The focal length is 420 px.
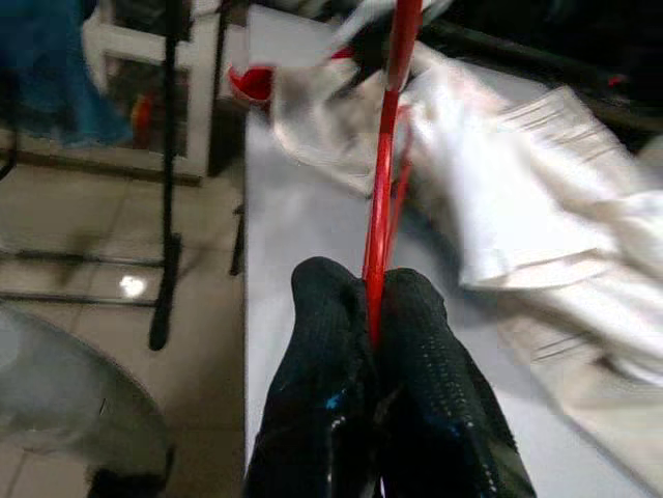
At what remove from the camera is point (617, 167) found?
0.410 metres

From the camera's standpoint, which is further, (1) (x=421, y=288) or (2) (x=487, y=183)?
(2) (x=487, y=183)

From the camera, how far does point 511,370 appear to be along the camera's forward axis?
28.7cm

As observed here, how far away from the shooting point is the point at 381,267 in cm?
8.2

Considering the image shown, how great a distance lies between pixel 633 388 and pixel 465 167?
0.187 metres

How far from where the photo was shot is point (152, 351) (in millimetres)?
946

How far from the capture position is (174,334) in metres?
0.989

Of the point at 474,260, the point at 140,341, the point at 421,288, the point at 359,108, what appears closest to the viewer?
the point at 421,288

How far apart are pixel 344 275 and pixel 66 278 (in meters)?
1.167

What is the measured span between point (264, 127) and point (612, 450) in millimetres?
401

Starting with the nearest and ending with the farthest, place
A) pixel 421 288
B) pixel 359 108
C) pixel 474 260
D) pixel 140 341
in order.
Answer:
pixel 421 288, pixel 474 260, pixel 359 108, pixel 140 341

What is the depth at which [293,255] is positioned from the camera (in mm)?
319

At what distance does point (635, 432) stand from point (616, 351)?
5.0 cm

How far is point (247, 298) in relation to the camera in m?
0.280

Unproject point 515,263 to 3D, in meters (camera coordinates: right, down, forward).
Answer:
(0.112, 0.010, 0.254)

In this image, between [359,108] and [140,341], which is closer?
[359,108]

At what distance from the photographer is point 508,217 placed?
0.875ft

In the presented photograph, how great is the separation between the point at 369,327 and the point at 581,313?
266 millimetres

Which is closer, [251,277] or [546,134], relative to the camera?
[251,277]

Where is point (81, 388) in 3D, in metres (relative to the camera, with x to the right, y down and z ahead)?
(-0.238, 0.136, 0.404)

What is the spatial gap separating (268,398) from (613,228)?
1.006 ft

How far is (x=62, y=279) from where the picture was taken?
1043 mm

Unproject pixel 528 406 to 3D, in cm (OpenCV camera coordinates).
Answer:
(12.8, 10.3, 27.0)
